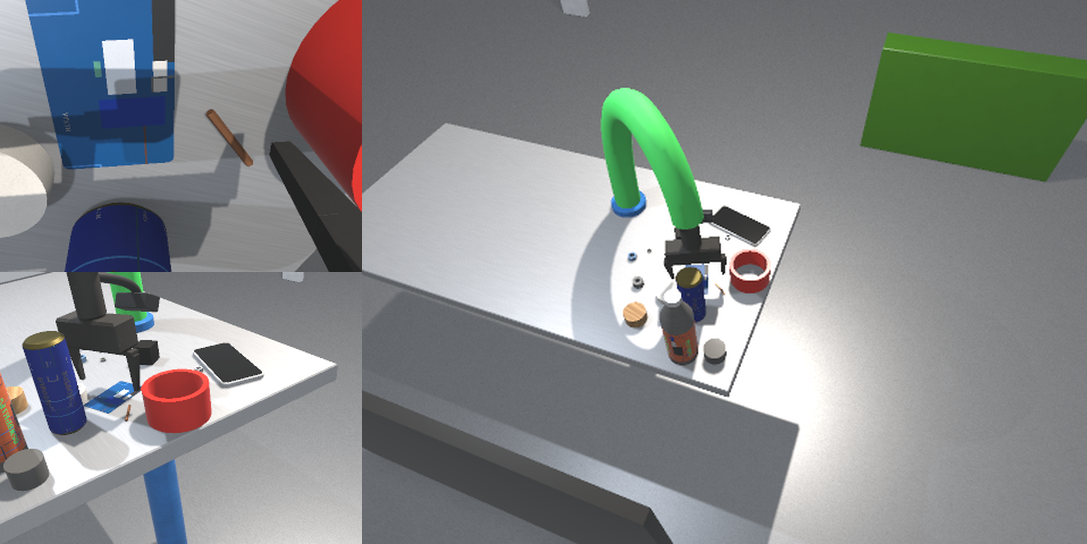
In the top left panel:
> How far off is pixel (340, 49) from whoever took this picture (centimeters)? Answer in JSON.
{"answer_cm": 11.0}
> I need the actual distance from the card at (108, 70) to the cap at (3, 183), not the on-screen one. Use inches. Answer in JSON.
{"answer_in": 2.6}
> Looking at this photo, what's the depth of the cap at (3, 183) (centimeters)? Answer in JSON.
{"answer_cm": 13.0}
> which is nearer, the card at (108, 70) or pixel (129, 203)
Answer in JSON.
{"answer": "card at (108, 70)"}
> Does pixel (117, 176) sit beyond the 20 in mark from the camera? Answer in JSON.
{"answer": false}
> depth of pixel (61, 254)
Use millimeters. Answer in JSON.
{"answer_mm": 193}
